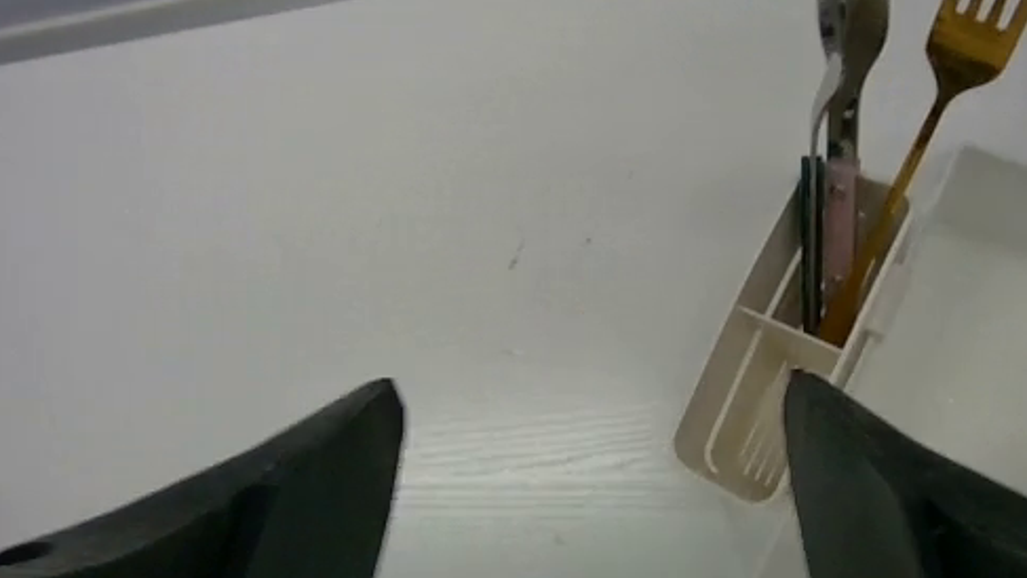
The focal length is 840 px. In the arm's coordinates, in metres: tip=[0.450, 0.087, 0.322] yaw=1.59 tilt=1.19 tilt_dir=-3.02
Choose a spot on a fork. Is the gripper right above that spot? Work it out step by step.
Fork: pixel (971, 47)
Where the gripper would land: (723, 471)
Error right in the image ~ 0.088 m
Error up in the image ~ 0.108 m
Image right, in the arm's axes = (cos(yaw), sin(yaw)) = (cos(1.59), sin(1.59)) = (-0.019, 1.000)
Image up, in the arm's axes = (-sin(yaw), cos(yaw)) = (-1.000, -0.019)
Move = error right * image right + error up * image up = 0.088 * (-0.019, 1.000) + 0.108 * (-1.000, -0.019) = (-0.110, 0.086) m
New position = tip + move = (0.450, 0.087) + (-0.110, 0.086) = (0.340, 0.173) m
Length of the move = sqrt((-0.110)**2 + 0.086**2) = 0.140 m
Lined up (within 0.02 m)? 0.140 >= 0.02, so no
